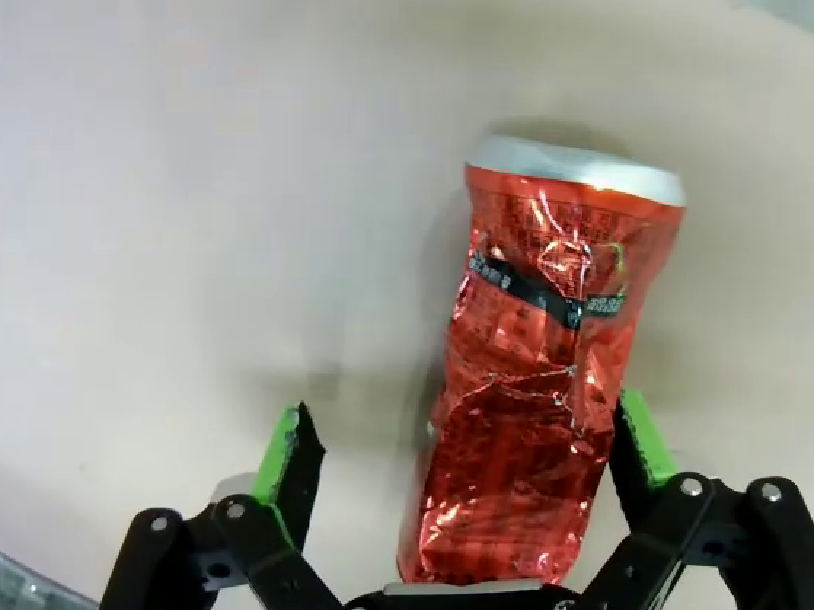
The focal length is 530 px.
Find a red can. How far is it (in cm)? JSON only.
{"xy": [555, 363], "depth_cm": 10.5}
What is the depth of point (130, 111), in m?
0.131
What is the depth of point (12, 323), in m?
0.153
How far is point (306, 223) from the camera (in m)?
0.141
